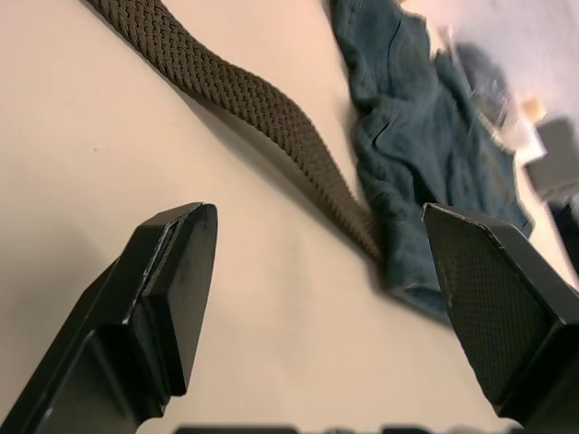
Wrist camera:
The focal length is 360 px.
Comparing the spot at pixel column 90, row 171 with the spot at pixel column 353, row 27, the object at greater depth is the spot at pixel column 353, row 27.
In this image, the spot at pixel column 348, row 44 is behind the spot at pixel column 251, row 117 by roughly 5.5 in.
The nearer to the camera, of the spot at pixel column 361, row 136 and the spot at pixel column 380, row 311, is the spot at pixel column 380, row 311.
From the viewpoint of this photo, the spot at pixel column 389, row 196 is 8.8 in away.
From the spot at pixel column 251, row 117 to the spot at pixel column 348, row 44 it is 7.3 in.
